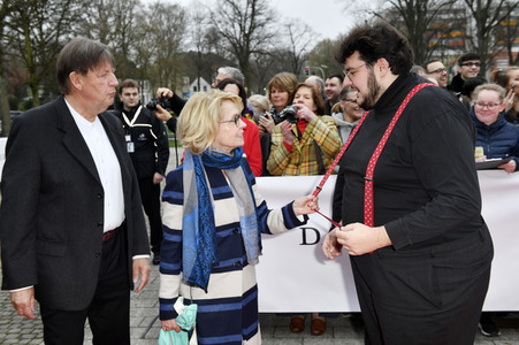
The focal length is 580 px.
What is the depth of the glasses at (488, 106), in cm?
381.0
